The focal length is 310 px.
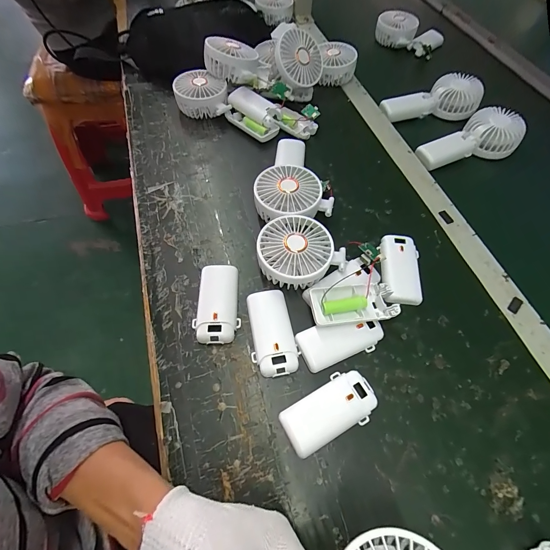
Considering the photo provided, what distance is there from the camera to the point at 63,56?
0.874 metres

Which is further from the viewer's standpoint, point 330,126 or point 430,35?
point 430,35

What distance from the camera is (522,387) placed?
0.323 metres

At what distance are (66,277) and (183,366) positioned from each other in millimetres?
1269

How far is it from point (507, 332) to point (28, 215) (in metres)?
1.839

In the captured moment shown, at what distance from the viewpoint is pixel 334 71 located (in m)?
0.570

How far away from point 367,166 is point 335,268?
8.16 inches

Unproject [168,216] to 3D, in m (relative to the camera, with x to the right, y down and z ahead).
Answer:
(-0.145, -0.081, 0.420)

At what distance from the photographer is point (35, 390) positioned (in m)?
0.270

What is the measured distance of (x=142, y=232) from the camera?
0.405m

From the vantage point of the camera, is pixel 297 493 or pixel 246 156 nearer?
pixel 297 493

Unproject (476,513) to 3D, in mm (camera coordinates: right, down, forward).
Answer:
(176, 208, 267)

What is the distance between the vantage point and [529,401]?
0.316 meters

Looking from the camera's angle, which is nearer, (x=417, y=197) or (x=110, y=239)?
(x=417, y=197)

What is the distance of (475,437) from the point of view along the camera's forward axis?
0.975ft

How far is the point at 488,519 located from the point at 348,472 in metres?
0.123

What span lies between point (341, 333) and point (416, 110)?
0.480 m

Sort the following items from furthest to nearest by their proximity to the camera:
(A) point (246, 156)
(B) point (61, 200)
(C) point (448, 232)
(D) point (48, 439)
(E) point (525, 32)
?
(B) point (61, 200)
(E) point (525, 32)
(A) point (246, 156)
(C) point (448, 232)
(D) point (48, 439)

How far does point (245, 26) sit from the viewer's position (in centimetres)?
69.6

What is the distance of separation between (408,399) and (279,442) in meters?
0.137

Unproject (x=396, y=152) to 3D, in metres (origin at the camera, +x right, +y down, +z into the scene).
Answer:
(0.199, -0.201, 0.500)

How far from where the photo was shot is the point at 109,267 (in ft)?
4.197

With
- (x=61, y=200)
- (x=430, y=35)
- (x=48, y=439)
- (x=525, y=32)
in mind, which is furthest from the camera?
(x=61, y=200)
